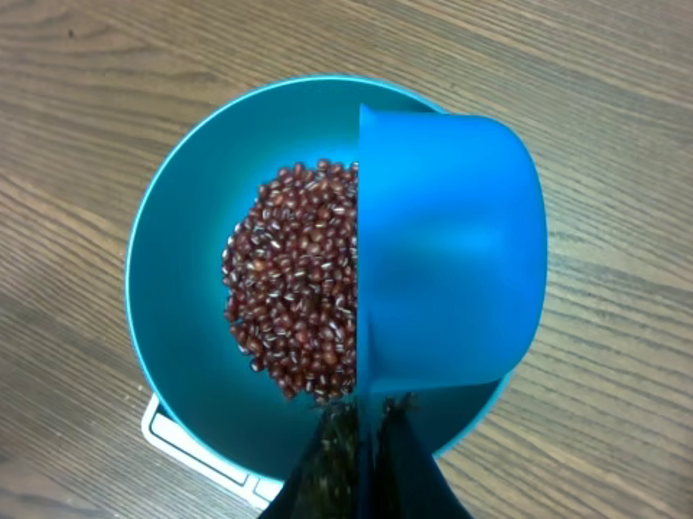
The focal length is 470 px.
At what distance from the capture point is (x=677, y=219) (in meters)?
0.263

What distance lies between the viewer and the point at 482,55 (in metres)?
0.287

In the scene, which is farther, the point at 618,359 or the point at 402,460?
the point at 618,359

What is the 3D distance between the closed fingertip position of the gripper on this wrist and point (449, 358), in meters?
0.021

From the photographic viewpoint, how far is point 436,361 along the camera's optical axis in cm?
9.7

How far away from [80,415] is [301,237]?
19.8cm

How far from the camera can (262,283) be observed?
24.1 centimetres

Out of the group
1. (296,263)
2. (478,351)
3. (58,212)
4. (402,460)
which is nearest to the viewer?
(402,460)

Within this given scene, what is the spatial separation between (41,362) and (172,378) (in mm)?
169

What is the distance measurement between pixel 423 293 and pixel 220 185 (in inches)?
6.43

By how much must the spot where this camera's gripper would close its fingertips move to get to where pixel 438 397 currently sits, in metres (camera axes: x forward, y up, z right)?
(0.117, -0.029, 0.036)

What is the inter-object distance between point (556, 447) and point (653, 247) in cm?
13.1

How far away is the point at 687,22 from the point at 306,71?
23.8 centimetres

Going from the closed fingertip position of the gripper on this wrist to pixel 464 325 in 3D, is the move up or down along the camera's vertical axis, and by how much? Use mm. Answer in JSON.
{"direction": "up", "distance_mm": 21}

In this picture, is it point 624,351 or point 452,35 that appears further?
point 452,35

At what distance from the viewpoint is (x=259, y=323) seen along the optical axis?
0.242 metres

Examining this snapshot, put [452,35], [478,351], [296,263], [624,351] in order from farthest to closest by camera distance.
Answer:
[452,35]
[624,351]
[296,263]
[478,351]

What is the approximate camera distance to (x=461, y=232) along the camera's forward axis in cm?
9.4

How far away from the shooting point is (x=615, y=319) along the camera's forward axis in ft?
0.867

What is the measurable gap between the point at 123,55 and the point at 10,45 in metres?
0.083

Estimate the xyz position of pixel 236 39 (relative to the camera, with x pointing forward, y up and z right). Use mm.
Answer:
(312, 145, -72)

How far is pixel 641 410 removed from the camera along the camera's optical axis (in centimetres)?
25.9

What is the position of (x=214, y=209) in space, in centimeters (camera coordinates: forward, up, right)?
(23.6, 2.5, -6.5)

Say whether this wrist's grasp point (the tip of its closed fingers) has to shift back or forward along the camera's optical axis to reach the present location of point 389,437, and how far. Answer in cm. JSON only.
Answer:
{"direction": "back", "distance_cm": 2.0}

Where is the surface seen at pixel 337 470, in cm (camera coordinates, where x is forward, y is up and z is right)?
(6.5, -2.9, -0.1)

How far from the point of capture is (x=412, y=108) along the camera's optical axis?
194 mm
